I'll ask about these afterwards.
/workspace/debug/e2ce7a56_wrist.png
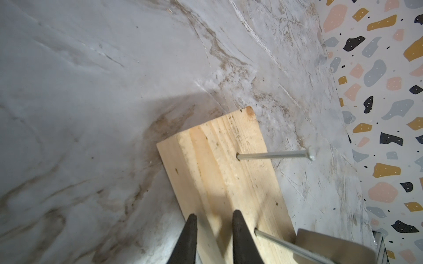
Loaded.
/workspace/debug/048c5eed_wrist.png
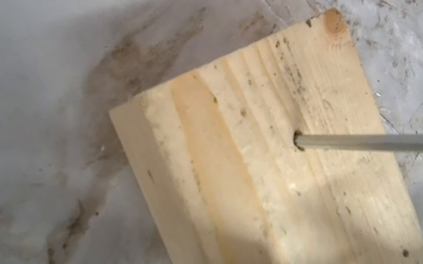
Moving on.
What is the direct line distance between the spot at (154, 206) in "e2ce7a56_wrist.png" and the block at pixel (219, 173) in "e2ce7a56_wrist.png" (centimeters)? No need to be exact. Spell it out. Five centimetres.
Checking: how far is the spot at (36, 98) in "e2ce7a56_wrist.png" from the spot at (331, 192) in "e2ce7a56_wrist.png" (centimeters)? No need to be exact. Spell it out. Forty-one centimetres.
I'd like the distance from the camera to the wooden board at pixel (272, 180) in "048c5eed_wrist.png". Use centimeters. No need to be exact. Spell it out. Ten centimetres.
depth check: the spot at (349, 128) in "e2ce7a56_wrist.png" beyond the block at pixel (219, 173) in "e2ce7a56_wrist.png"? Yes.
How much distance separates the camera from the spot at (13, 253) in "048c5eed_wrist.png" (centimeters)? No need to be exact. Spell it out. Ten centimetres.
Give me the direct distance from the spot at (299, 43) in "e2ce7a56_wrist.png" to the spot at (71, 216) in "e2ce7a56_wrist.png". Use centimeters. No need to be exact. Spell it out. Forty-one centimetres.
